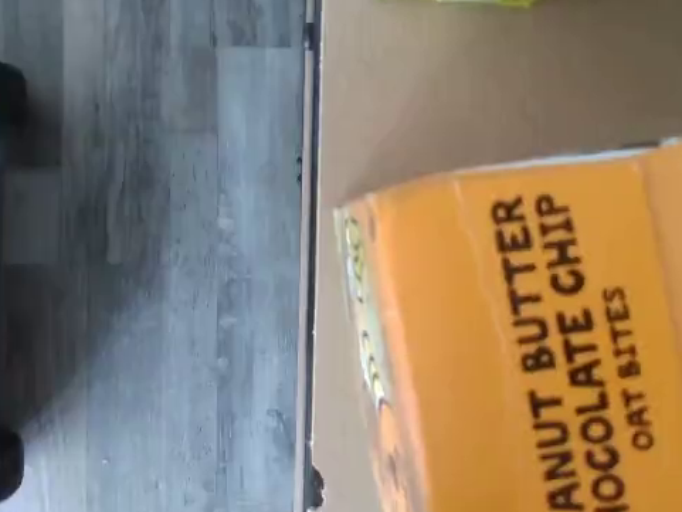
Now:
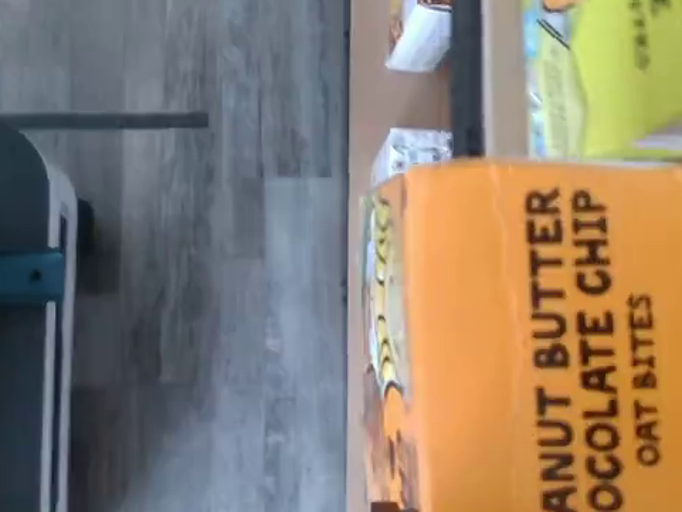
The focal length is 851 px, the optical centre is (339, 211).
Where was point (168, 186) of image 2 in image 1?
[112, 54]
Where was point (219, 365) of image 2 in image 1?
[169, 244]
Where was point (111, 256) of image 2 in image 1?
[53, 128]
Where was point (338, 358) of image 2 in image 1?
[295, 239]
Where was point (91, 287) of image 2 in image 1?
[28, 160]
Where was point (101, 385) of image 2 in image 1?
[46, 263]
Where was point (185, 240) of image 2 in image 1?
[131, 113]
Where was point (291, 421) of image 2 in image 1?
[245, 303]
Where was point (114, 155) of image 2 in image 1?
[53, 20]
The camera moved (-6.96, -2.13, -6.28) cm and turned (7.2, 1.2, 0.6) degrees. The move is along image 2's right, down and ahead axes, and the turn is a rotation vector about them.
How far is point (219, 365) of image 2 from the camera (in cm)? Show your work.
Match in image 1: (169, 244)
Lens distortion: small
Without the rotation = (169, 244) rotated by (-7.2, -1.2, -0.6) degrees = (149, 355)
Disparity in x = 149 − 219 = -70 px
Pixels from centre = 149 − 339 = -190 px
Depth = (focal length × move right − pixels from centre × move ahead) ÷ disparity = (851 × (-6.96) − (-190) × (-6.28)) ÷ (-70) = (-5922.96 − 1193.2) ÷ (-70) = -7116.16 ÷ (-70) = 101.7 cm
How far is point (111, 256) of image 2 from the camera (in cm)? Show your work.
Match in image 1: (53, 128)
Lens distortion: small
Without the rotation = (53, 128) rotated by (-7.2, -1.2, -0.6) degrees = (34, 238)
Disparity in x = 34 − 111 = -77 px
Pixels from centre = 34 − 339 = -305 px
Depth = (focal length × move right − pixels from centre × move ahead) ÷ disparity = (851 × (-6.96) − (-305) × (-6.28)) ÷ (-77) = (-5922.96 − 1915.4) ÷ (-77) = -7838.36 ÷ (-77) = 101.8 cm
